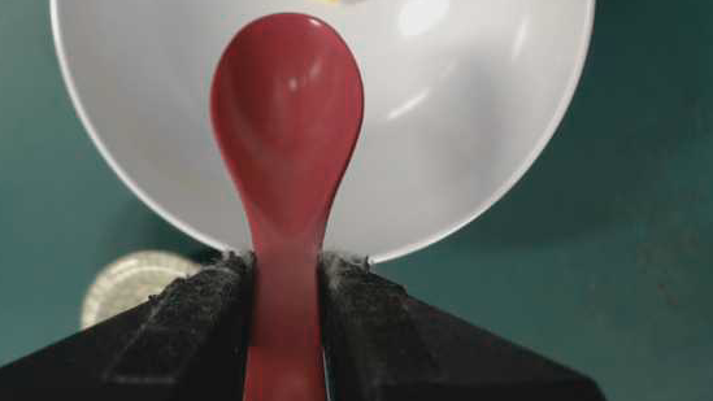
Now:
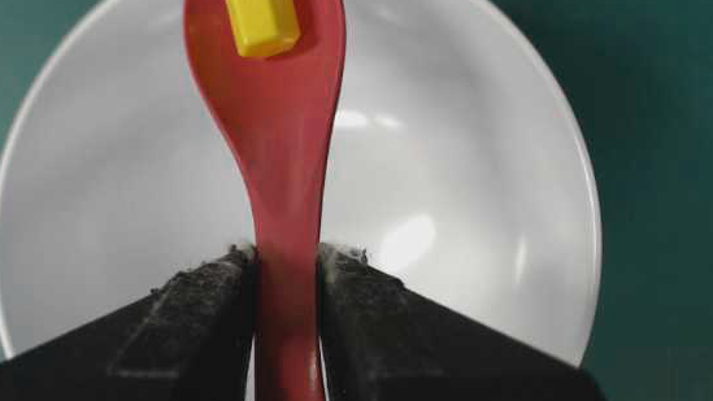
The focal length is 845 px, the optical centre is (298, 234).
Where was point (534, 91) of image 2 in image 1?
out of view
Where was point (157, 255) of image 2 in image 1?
out of view
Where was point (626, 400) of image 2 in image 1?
[612, 120]
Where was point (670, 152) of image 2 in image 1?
out of view
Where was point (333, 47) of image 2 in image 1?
moved
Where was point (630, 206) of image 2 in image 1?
out of view
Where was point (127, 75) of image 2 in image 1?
out of view
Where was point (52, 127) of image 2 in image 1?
out of view
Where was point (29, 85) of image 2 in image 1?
out of view
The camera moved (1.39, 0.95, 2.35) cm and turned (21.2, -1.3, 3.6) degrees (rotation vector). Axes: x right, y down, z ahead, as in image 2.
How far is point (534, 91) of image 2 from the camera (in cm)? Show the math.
Same point in image 1: out of view, so can't triangulate
Depth by eye ≈ 19.4 cm
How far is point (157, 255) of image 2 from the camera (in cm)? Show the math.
Same point in image 1: out of view, so can't triangulate
Depth by eye ≈ 25.5 cm
